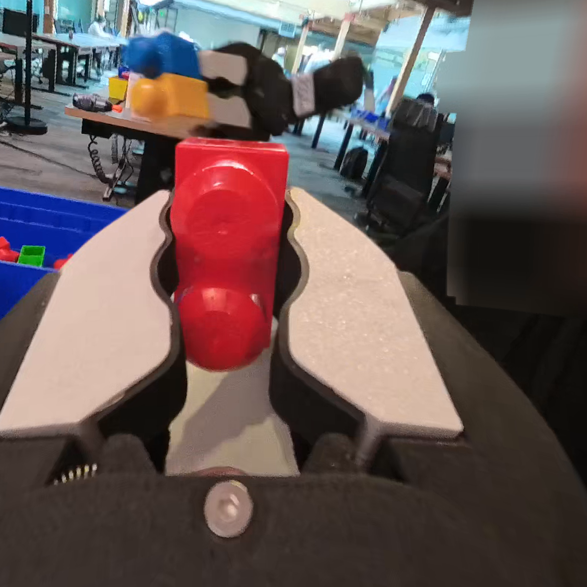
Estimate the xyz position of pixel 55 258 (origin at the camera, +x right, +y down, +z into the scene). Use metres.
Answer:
(-0.393, -0.059, 0.608)

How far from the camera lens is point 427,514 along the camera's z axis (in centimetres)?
5.7

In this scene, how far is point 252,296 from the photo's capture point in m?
0.111

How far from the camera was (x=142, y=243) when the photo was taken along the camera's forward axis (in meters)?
0.096

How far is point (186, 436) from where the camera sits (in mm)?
439

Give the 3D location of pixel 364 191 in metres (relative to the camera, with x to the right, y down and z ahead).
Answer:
(0.775, -1.200, 4.604)

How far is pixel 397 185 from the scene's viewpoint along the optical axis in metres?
2.827

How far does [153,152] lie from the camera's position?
169.5 cm

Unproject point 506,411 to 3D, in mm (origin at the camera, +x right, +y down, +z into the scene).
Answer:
(33, 17, 74)

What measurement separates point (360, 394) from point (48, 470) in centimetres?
4.8

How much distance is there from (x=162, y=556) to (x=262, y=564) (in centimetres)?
1.1

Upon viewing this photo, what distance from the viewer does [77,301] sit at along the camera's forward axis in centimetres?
7.9

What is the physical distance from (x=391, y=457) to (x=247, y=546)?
25 millimetres

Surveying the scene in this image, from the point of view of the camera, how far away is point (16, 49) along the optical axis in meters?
3.112

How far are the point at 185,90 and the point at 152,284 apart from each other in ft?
0.804

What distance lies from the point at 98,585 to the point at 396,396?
0.159ft

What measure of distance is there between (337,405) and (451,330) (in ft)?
0.098

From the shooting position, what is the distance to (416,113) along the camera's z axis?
2.697m
